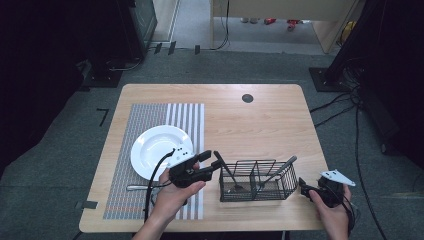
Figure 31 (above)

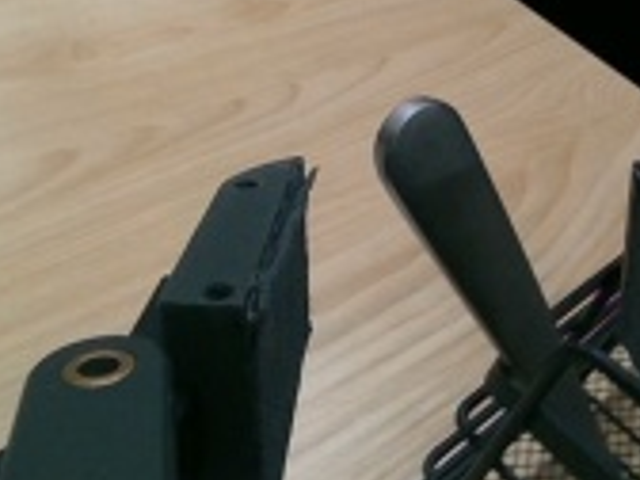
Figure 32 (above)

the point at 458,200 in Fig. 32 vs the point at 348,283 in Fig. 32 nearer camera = the point at 458,200 in Fig. 32
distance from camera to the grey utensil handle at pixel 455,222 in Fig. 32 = 109 mm
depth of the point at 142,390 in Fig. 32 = 67 mm
